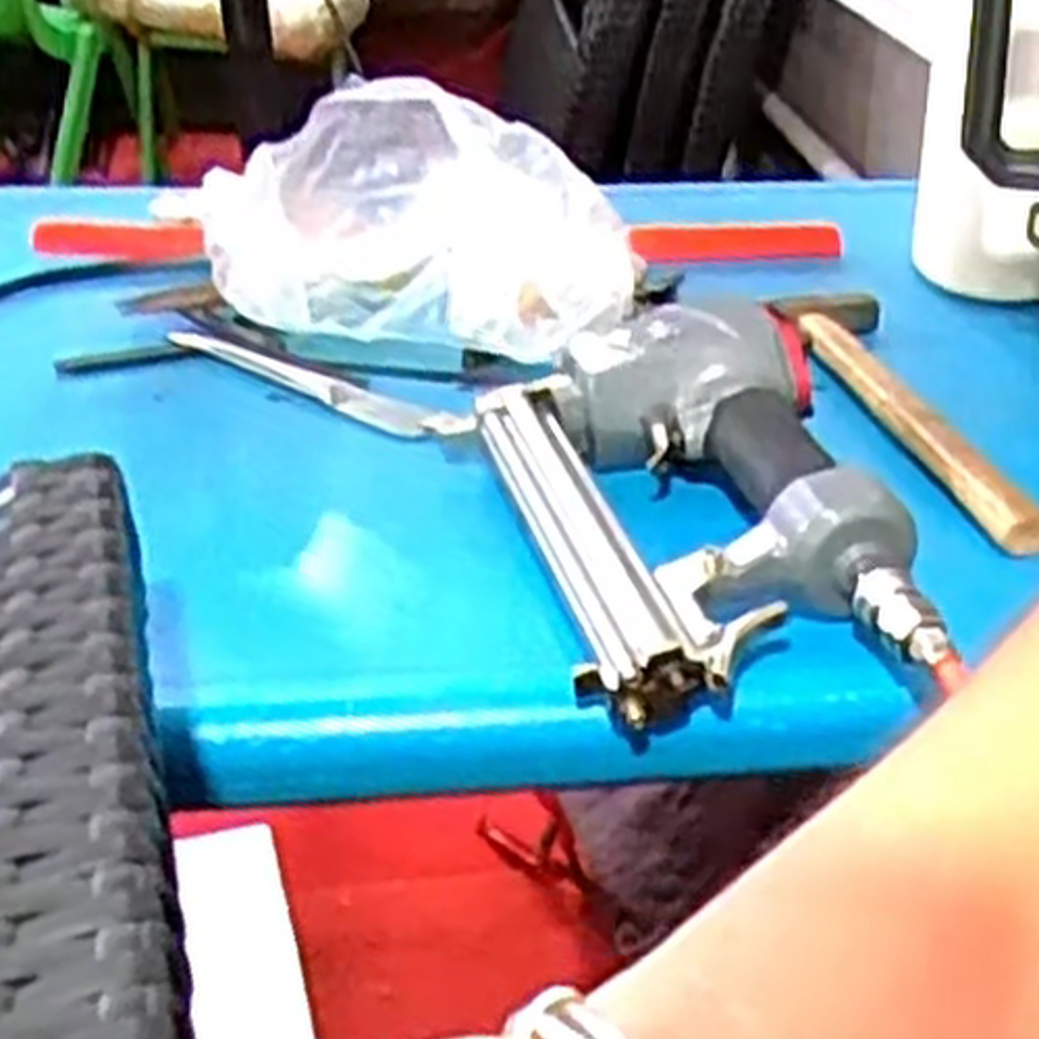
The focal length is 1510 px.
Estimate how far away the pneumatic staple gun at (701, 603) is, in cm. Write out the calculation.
Edges: (477, 403), (961, 678)
Actual span ≈ 22.8 cm
Span in the image = √((961 - 477)² + (678 - 403)²) = 557 px
Distance = focal length × actual span / span in the image = 1510 × 22.8 / 557 = 61.8 cm
